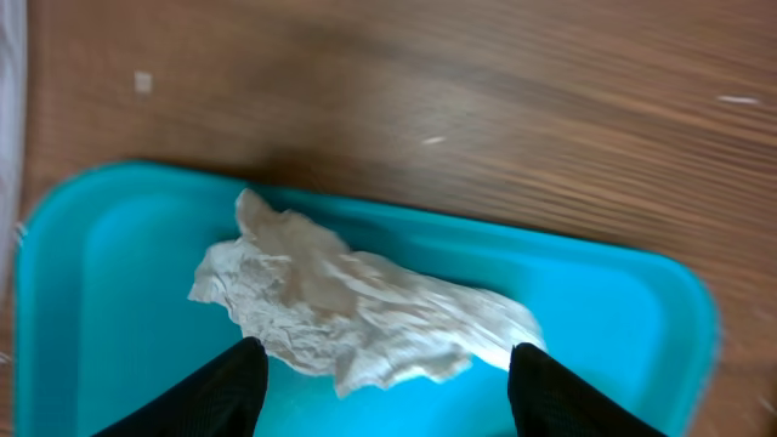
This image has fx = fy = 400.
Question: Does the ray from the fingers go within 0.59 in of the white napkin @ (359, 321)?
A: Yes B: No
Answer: B: No

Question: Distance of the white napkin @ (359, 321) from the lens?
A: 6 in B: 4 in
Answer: A: 6 in

